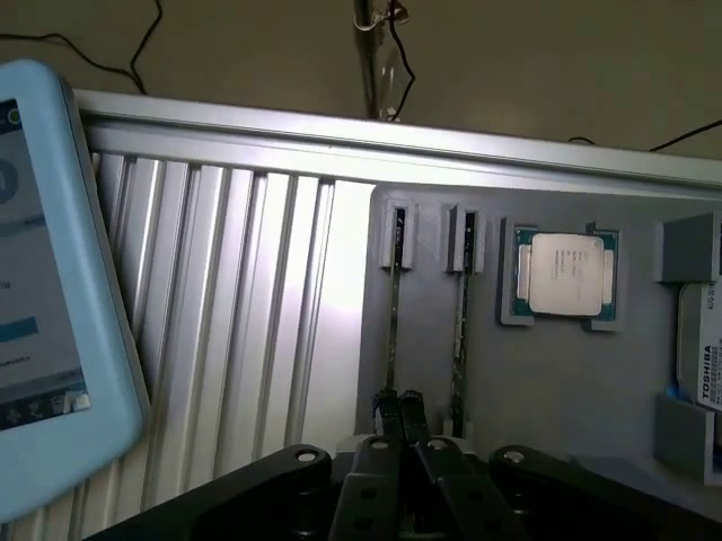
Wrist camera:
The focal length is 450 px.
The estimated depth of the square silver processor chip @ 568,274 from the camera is 22.8 cm.
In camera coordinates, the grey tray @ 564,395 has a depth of 23.9 cm.
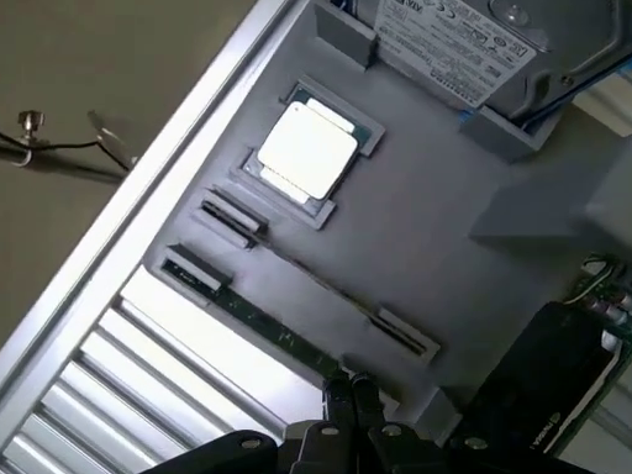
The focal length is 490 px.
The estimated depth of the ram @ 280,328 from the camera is 26.0 cm.
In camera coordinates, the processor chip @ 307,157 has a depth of 25.4 cm.
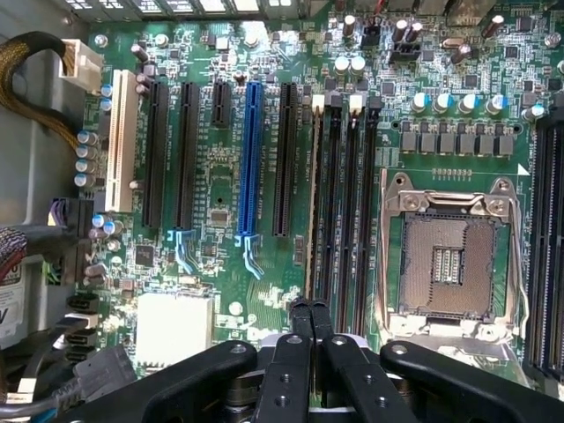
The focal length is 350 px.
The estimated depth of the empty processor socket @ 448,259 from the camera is 19.5 cm.
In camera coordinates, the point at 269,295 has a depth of 20.9 cm.
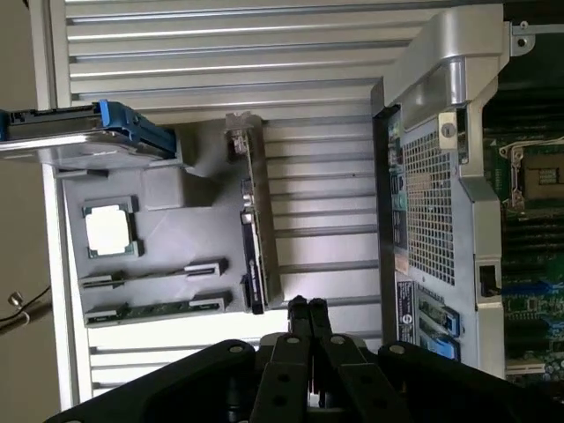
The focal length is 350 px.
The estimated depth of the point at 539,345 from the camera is 36.3 cm.
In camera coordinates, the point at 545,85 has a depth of 34.3 cm.
